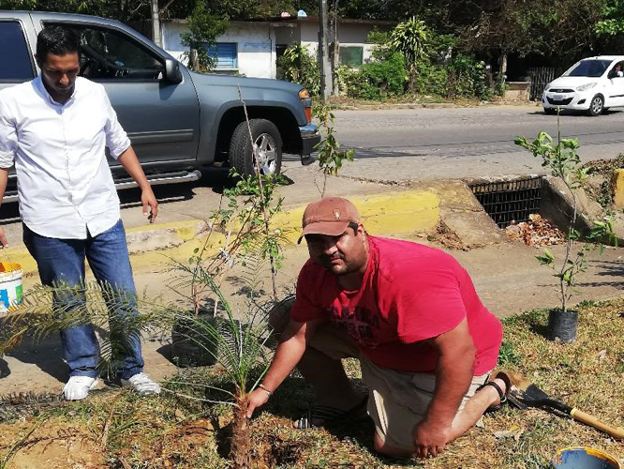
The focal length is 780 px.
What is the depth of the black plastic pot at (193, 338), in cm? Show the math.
Opposite edges: (201, 309), (201, 366)
Physical size ≈ 32.6 cm
Apparent size = 366 - 309 = 57 px
Depth = focal length × physical size / apparent size = 780 × 32.6 / 57 = 446.1 cm
